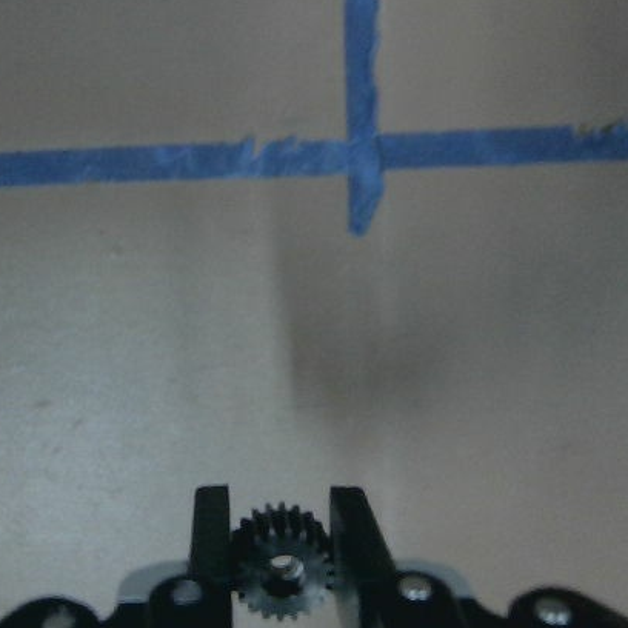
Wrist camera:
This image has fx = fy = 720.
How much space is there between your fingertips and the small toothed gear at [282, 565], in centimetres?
1.7 centimetres.
